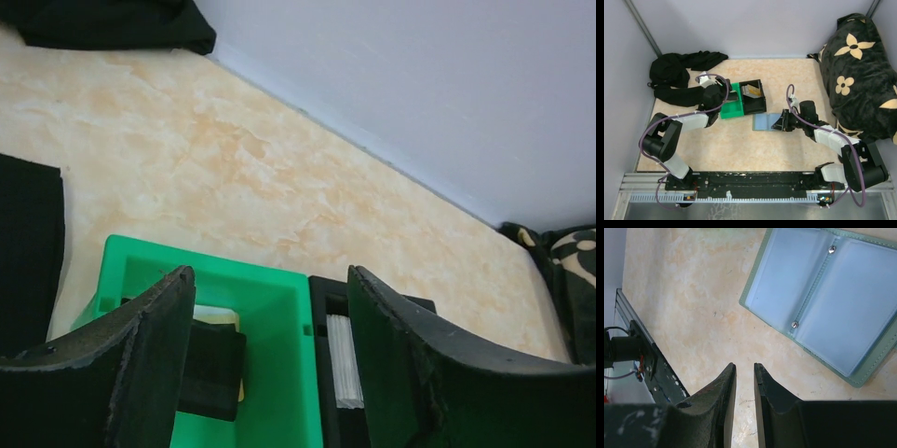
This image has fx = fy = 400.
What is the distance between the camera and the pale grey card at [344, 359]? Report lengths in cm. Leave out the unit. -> 25.6
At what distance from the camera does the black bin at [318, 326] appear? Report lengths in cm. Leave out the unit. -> 23.8
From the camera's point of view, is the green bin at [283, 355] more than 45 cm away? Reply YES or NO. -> NO.
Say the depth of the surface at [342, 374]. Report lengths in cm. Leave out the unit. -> 24.8
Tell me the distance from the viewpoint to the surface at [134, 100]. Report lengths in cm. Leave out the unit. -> 32.8
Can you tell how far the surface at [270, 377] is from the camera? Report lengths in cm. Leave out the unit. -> 23.8
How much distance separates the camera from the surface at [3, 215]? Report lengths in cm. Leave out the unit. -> 22.2
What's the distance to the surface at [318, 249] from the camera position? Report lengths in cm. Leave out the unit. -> 37.9
